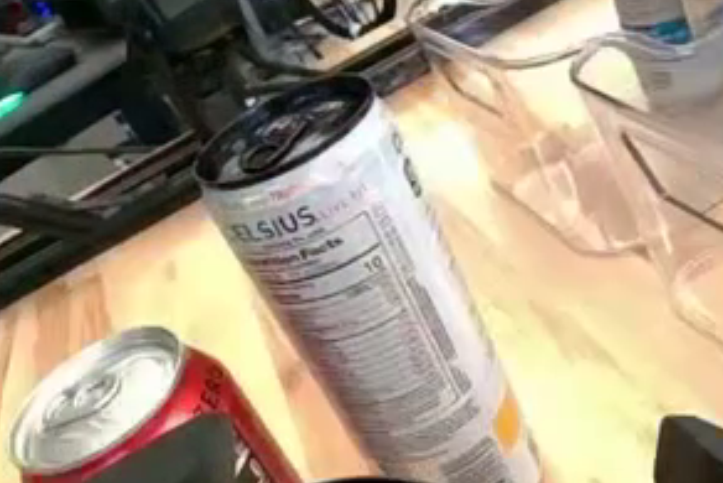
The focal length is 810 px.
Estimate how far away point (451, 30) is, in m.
0.69
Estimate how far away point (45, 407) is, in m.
0.23
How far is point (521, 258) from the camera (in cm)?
40.8
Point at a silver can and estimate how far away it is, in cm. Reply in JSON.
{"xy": [318, 206], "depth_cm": 20.5}
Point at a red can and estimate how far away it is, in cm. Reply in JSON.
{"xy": [142, 382], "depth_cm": 21.7}
